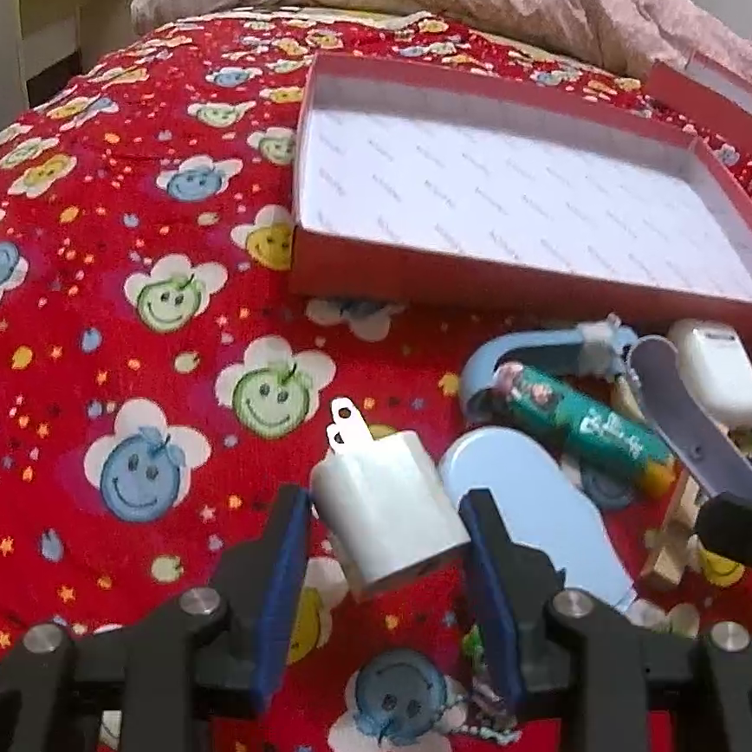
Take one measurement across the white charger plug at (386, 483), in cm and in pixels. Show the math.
Physical size ≈ 2.7 cm
Opposite edges: (318, 513), (433, 464)
Apparent size = √((433 - 318)² + (513 - 464)²) = 125 px
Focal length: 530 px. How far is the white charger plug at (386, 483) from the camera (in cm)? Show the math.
Depth = focal length × physical size / apparent size = 530 × 2.7 / 125 = 11.4 cm
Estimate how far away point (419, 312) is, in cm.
20.9
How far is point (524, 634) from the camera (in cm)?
7.5
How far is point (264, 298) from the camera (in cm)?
19.9
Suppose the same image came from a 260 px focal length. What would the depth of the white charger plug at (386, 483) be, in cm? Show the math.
Depth = focal length × physical size / apparent size = 260 × 2.7 / 125 = 5.6 cm
